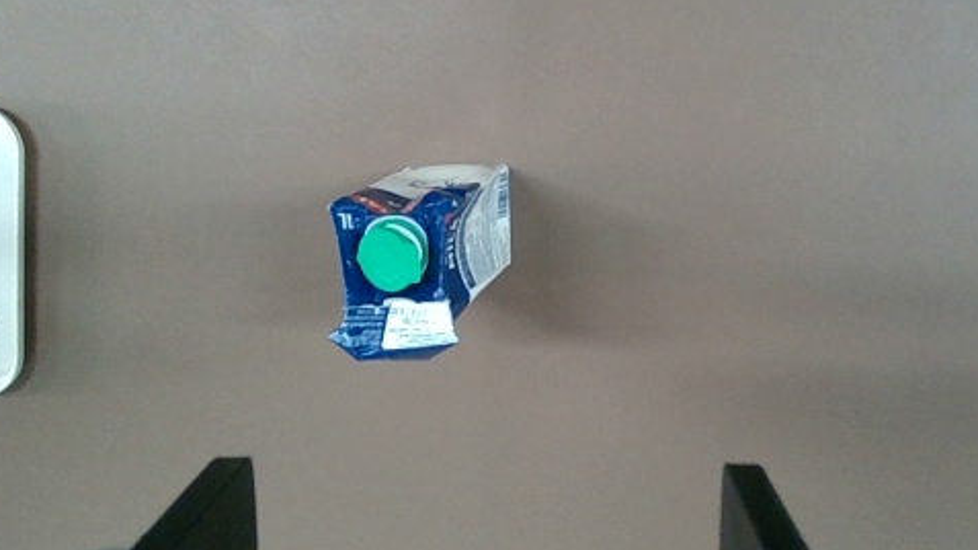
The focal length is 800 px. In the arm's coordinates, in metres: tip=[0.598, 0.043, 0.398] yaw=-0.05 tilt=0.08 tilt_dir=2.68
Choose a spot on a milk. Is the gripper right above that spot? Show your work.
Milk: at (413, 273)
Where the gripper would land: (568, 230)
Gap right in the image ≈ -0.064 m
Gap up in the image ≈ 0.007 m (measured parallel to the ground, though from here the point appears below the landing spot)
Image right, in the arm's axes = (cos(yaw), sin(yaw)) = (cos(-0.05), sin(-0.05)) = (0.999, -0.050)
Image up, in the arm's axes = (-sin(yaw), cos(yaw)) = (0.050, 0.999)
Move = gap right * image right + gap up * image up = -0.064 * (0.999, -0.050) + 0.007 * (0.050, 0.999) = (-0.064, 0.010) m
Target = tip + move = (0.598, 0.043) + (-0.064, 0.010) = (0.534, 0.053) m
Length of the move = sqrt((-0.064)^2 + 0.010^2) = 0.065 m
Lined up (within 0.02 m)? 0.065 >= 0.02, so no
